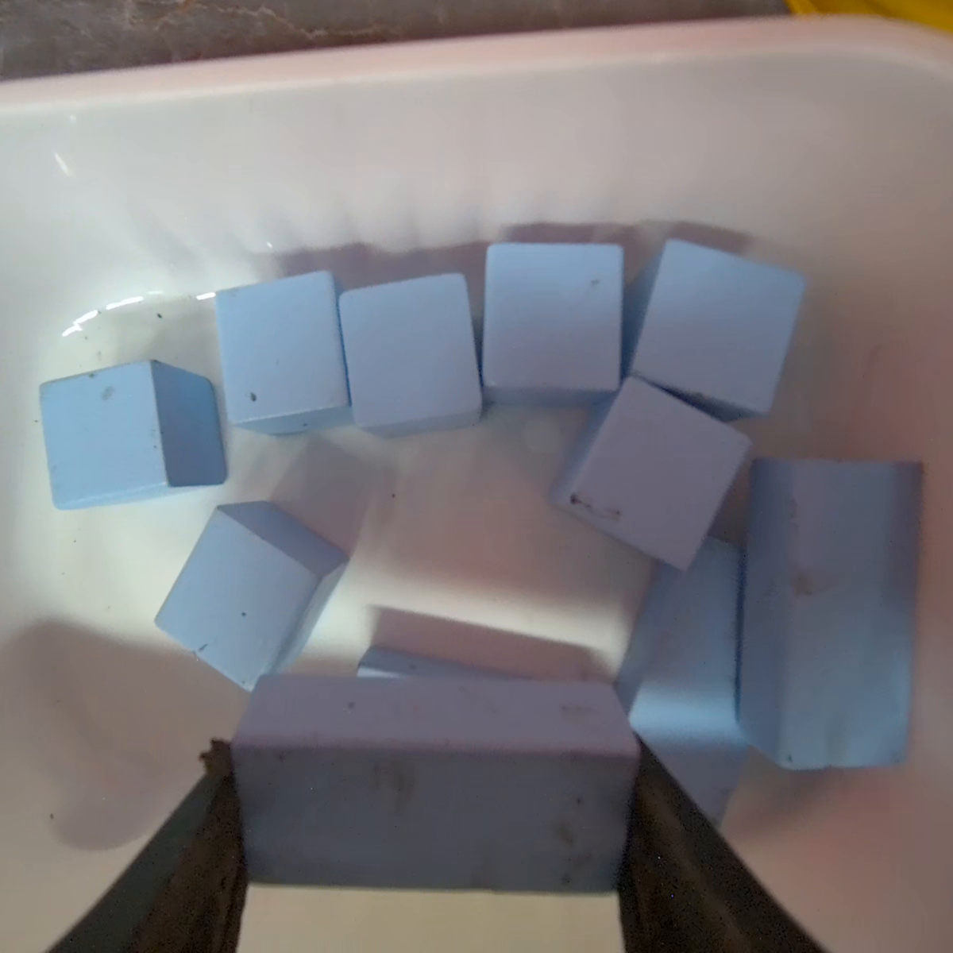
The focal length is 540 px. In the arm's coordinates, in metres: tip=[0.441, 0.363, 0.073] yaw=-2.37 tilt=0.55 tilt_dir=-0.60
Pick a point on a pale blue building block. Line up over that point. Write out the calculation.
Pale blue building block: at (434, 825)
Spot straight below the gripper: (426, 772)
Offset right in the picture ≈ 0.004 m
Offset up in the picture ≈ 0.001 m
Picture right, in the arm's axes = (cos(yaw), sin(yaw)) = (cos(-2.37), sin(-2.37)) = (-0.717, -0.697)
Picture up, in the arm's axes = (-sin(yaw), cos(yaw)) = (0.697, -0.717)
Move = offset right · picture right + offset up · picture up = 0.004 · (-0.717, -0.697) + 0.001 · (0.697, -0.717) = (-0.002, -0.004) m
Goal = tip + move = (0.441, 0.363) + (-0.002, -0.004) = (0.439, 0.359) m
Length of the move = √((-0.002)² + (-0.004)²) = 0.004 m
Lined up to begin with (within 0.02 m)? 0.004 < 0.02, so yes
